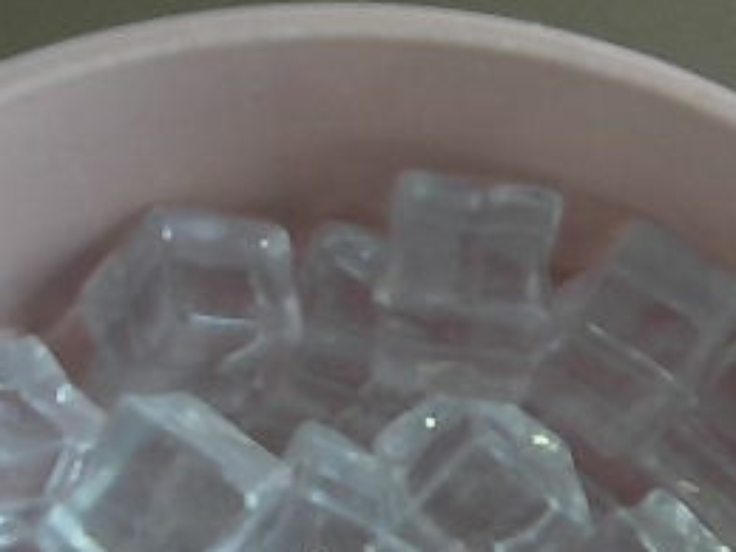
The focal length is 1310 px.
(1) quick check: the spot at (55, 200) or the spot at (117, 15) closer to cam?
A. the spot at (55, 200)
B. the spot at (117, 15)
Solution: A.
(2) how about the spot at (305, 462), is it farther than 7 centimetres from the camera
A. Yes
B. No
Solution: A.
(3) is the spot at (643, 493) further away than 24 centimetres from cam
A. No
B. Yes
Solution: A.
